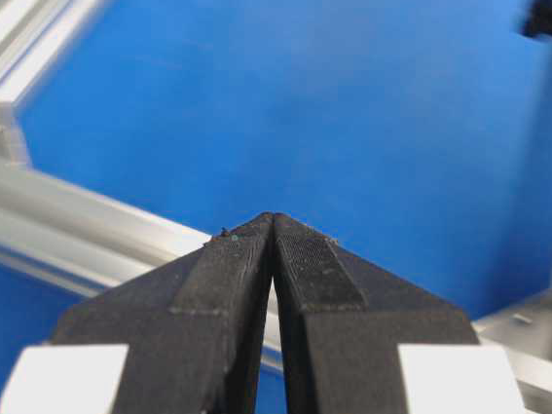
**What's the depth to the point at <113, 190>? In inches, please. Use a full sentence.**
From where the picture was taken, the point at <113, 190> is about 10.0 in away.

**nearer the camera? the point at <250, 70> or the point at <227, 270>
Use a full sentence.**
When the point at <250, 70> and the point at <227, 270> are compared by distance to the camera, the closer is the point at <227, 270>.

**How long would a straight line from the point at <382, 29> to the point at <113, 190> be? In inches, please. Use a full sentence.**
A straight line from the point at <382, 29> to the point at <113, 190> would be 6.2 in long.

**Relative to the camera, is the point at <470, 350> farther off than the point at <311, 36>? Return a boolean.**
false

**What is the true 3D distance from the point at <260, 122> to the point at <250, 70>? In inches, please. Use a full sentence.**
From the point at <260, 122> to the point at <250, 70> it is 1.2 in.

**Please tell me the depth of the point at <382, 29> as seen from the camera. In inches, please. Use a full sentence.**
The point at <382, 29> has a depth from the camera of 12.3 in.

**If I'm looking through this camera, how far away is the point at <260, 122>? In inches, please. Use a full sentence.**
Seen from the camera, the point at <260, 122> lies at a depth of 10.9 in.

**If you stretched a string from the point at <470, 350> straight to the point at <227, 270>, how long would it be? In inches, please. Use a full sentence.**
The distance separating the point at <470, 350> and the point at <227, 270> is roughly 1.7 in.

